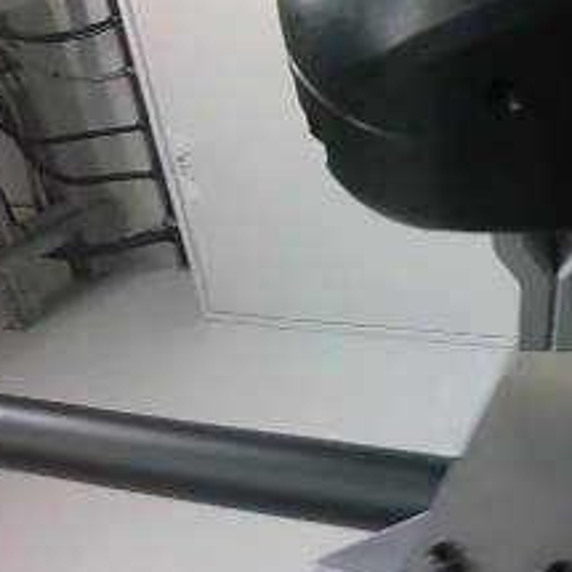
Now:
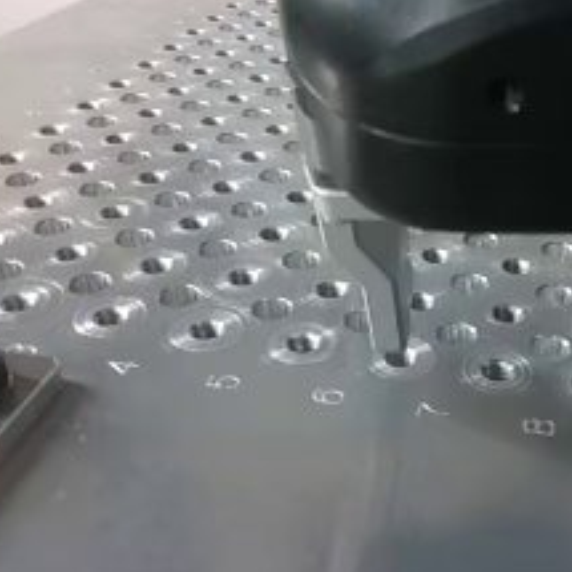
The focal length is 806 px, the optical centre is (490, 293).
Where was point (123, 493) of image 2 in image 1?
out of view
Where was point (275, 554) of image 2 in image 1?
out of view
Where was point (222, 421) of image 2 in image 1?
out of view
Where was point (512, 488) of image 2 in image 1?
out of view
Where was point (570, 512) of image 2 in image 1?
out of view
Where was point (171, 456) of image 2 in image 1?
out of view
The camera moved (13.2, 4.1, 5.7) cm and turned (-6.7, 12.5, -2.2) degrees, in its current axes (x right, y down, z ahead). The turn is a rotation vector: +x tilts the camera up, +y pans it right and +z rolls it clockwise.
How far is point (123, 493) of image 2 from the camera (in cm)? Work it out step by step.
In image 1: out of view, so can't triangulate
Estimated depth ≈ 13.0 cm
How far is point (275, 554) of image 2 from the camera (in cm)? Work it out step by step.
In image 1: out of view, so can't triangulate
Estimated depth ≈ 12.3 cm
